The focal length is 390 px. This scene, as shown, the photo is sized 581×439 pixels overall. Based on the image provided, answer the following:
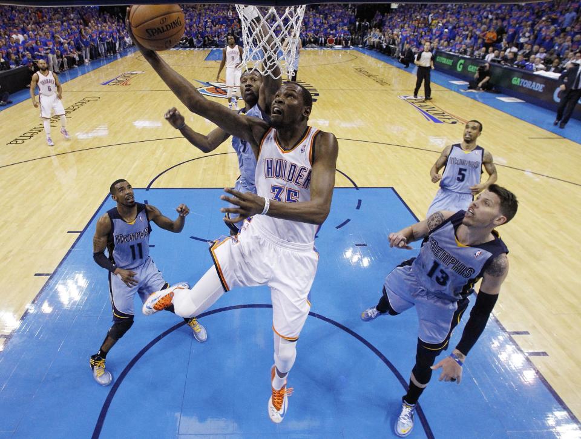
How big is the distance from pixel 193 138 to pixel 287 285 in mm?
1366

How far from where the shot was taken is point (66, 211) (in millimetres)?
5984

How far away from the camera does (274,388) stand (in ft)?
9.66

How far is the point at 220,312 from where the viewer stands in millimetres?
4098

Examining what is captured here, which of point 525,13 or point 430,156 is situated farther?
point 525,13

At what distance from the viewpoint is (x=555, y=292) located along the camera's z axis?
4562 mm

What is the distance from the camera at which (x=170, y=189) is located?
22.2ft

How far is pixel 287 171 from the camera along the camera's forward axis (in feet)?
8.23

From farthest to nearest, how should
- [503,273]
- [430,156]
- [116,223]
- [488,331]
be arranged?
[430,156] > [488,331] > [116,223] > [503,273]

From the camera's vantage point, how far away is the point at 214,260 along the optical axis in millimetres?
2668

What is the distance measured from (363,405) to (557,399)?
166cm

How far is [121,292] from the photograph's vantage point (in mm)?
3244

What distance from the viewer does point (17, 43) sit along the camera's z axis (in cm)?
1511

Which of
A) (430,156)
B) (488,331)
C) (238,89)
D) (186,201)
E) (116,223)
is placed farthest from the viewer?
(238,89)

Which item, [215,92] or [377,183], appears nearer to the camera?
[377,183]

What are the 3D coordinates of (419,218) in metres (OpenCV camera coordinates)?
(2.01, -0.02, 6.02)

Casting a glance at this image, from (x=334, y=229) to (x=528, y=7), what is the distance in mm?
19497

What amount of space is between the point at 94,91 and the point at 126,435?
555 inches

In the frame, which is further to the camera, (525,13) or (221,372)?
(525,13)

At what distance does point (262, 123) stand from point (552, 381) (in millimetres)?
3375

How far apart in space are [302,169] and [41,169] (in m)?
6.96

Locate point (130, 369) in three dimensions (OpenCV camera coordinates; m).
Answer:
(-1.41, 1.32, 3.41)

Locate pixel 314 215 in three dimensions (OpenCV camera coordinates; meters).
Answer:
(0.13, -0.02, 2.10)
